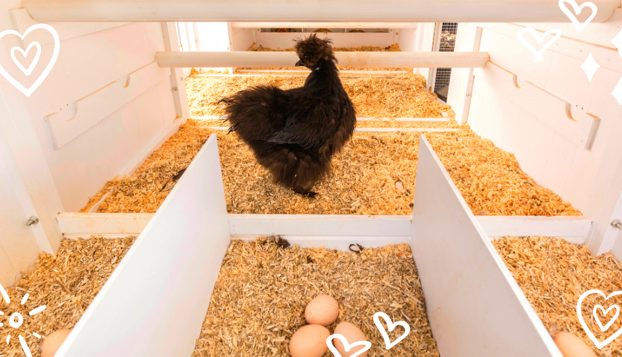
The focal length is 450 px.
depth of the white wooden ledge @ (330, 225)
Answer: approx. 88.0 cm
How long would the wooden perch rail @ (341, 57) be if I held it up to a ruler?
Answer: approx. 95.1 cm
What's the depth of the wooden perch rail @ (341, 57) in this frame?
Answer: approx. 122.9 cm
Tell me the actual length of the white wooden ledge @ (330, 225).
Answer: approx. 104.1 cm
